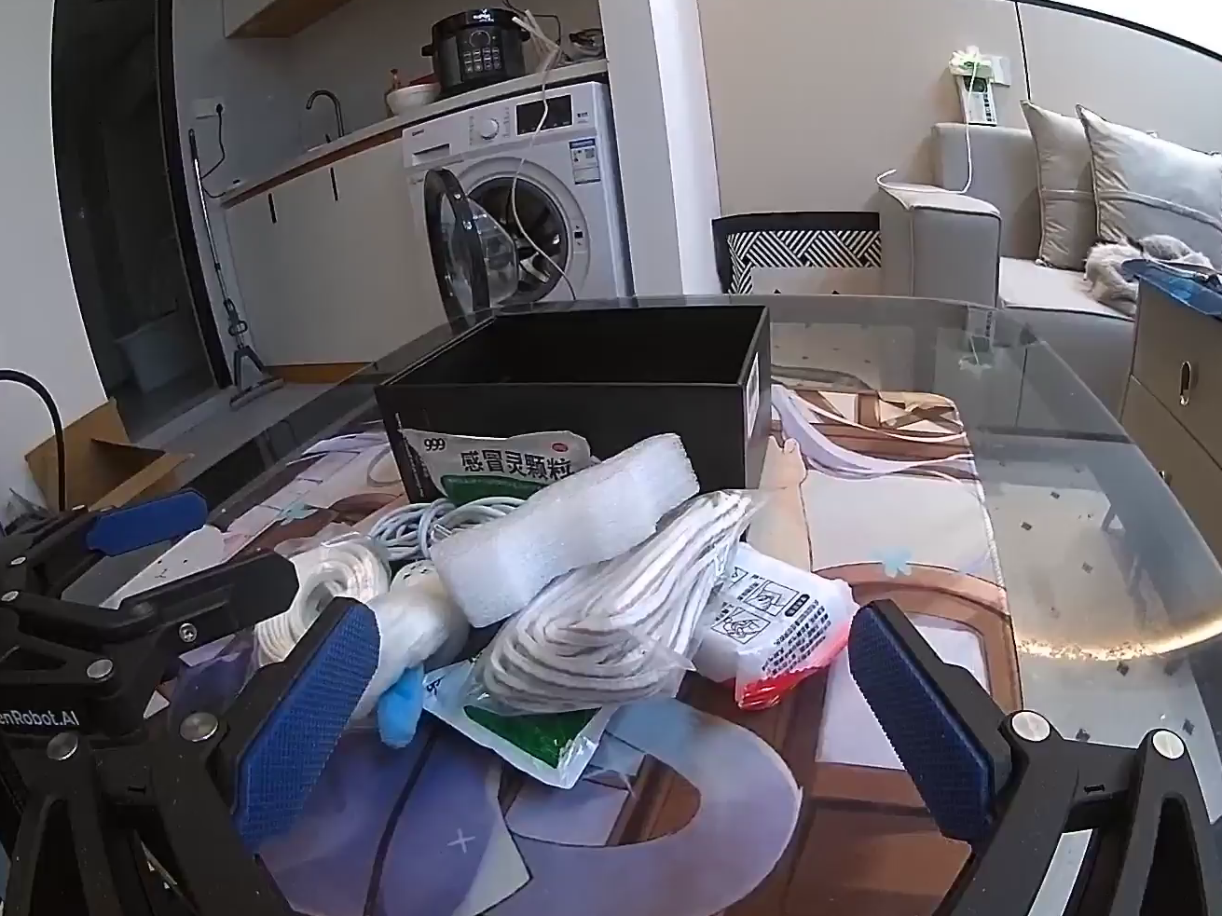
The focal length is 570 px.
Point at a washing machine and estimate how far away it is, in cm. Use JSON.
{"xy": [532, 159], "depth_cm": 127.3}
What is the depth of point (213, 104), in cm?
165.2
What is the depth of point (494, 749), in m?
0.143
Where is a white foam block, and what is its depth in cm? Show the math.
Pixel: (589, 517)
Opposite edges: (549, 487), (588, 564)
Size in pixels = √((588 - 549)² + (564 - 487)²) = 86 px
Actual size ≈ 2.7 cm
Distance from the camera = focal length × actual size / size in pixels = 570 × 2.7 / 86 = 17.9 cm
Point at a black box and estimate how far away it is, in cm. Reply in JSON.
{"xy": [657, 353], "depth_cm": 32.7}
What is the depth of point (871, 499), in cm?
25.1
